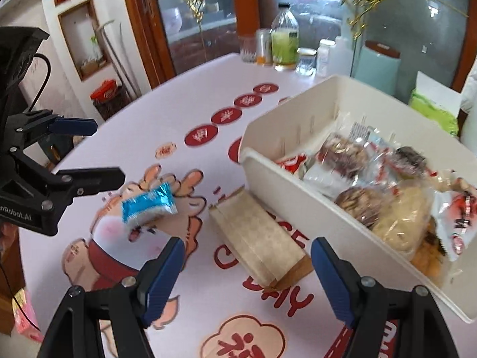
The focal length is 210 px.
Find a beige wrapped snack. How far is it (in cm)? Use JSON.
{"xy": [258, 242], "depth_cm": 20.3}
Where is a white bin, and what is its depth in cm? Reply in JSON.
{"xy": [300, 202], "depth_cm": 17.1}
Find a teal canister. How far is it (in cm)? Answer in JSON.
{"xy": [377, 69], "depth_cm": 31.6}
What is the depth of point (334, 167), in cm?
20.5
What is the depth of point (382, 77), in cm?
32.3
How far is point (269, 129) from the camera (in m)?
0.232
